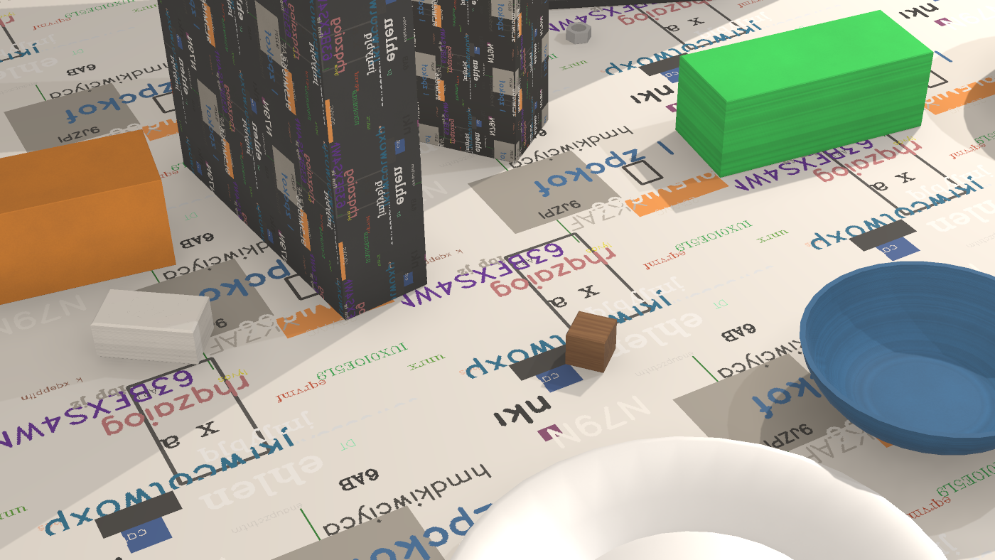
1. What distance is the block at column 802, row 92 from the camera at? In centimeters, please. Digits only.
98.9
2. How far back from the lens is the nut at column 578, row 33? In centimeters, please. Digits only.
113.3
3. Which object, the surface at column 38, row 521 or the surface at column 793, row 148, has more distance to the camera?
surface at column 793, row 148
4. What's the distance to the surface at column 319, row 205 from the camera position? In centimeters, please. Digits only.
86.7
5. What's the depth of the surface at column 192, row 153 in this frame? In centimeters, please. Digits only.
100.3
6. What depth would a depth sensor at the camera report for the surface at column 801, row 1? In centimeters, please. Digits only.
118.3
